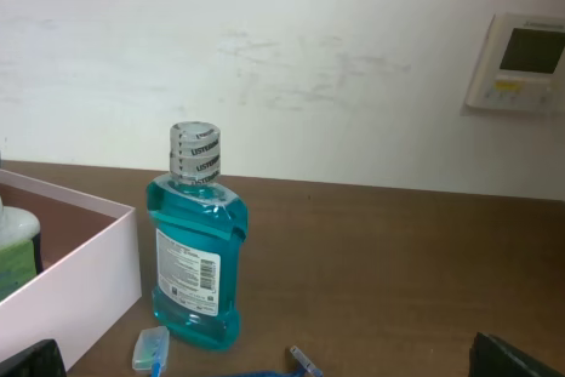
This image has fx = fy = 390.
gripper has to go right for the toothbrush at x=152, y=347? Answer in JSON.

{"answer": false}

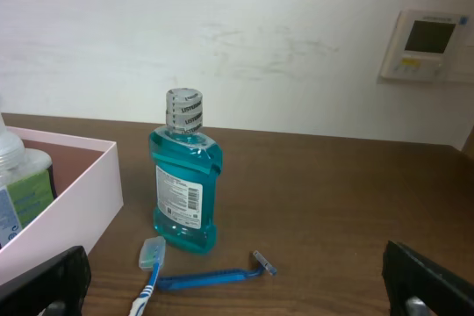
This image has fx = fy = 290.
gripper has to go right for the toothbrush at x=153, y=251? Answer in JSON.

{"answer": false}

